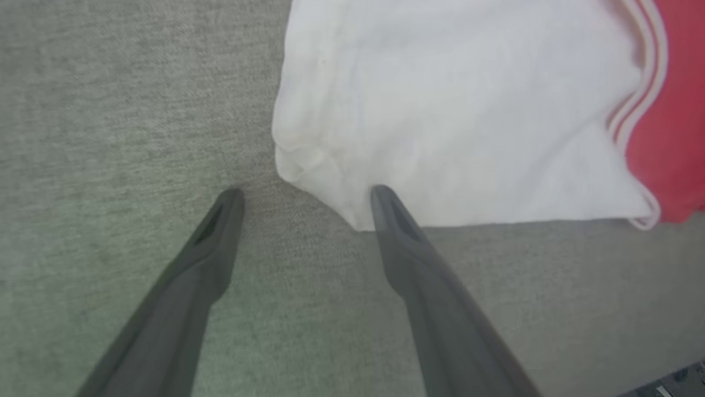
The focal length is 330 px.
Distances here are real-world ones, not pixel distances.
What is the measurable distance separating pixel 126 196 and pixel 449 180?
0.10 m

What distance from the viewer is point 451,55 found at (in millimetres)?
107

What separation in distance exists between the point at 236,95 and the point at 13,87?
0.222 ft

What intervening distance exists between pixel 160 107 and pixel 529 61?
0.12 metres

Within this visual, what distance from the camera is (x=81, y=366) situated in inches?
3.74

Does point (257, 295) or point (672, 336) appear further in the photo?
point (672, 336)

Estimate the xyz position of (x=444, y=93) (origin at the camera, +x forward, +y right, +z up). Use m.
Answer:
(0.107, 0.030, 0.034)

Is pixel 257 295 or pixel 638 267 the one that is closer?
pixel 257 295

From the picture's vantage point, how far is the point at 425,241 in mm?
84

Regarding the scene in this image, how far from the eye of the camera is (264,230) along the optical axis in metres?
0.10

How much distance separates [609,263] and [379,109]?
0.348 feet

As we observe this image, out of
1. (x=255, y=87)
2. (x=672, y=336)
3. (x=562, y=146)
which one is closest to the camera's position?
(x=255, y=87)

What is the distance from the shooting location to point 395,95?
0.10 m

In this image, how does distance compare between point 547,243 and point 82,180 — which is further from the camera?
point 547,243

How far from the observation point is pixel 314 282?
0.11 m

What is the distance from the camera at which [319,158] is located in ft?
0.33

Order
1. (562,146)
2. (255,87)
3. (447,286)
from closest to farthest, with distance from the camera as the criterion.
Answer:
1. (447,286)
2. (255,87)
3. (562,146)

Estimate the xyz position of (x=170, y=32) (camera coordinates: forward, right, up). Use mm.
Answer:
(92, -56, 51)

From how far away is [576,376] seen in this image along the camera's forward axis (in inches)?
5.24

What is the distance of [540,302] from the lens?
0.411ft

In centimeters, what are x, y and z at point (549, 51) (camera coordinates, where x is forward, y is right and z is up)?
(11.3, 6.8, 5.1)

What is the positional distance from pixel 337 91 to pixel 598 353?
0.14 meters

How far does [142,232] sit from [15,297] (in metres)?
0.04
